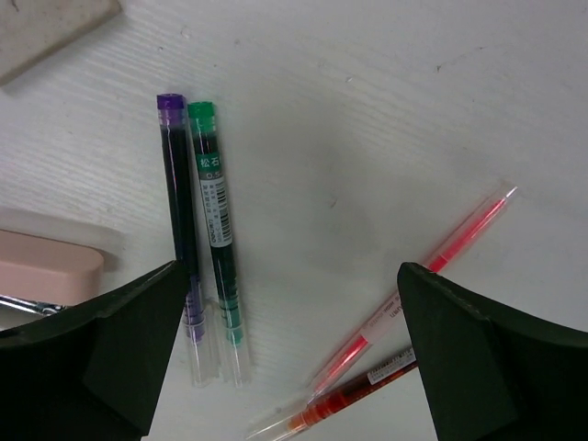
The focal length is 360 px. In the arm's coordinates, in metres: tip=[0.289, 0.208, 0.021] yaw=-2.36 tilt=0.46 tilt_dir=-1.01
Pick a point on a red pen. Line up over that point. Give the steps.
Red pen: pixel (484, 215)
Where the gripper would land: (287, 248)
Offset right in the image ≈ 0.093 m
Offset up in the image ≈ 0.012 m
Image right, in the arm's axes = (cos(yaw), sin(yaw)) = (cos(-2.36), sin(-2.36)) = (-0.710, -0.704)
Image up, in the arm's axes = (-sin(yaw), cos(yaw)) = (0.704, -0.710)
Move = offset right × image right + offset up × image up = 0.093 × (-0.710, -0.704) + 0.012 × (0.704, -0.710) = (-0.058, -0.074) m
New position = tip + move = (0.289, 0.208) + (-0.058, -0.074) = (0.231, 0.134) m
Distance to move = √((-0.058)² + (-0.074)²) = 0.094 m
Already lined up (within 0.02 m)? 0.094 ≥ 0.02, so no
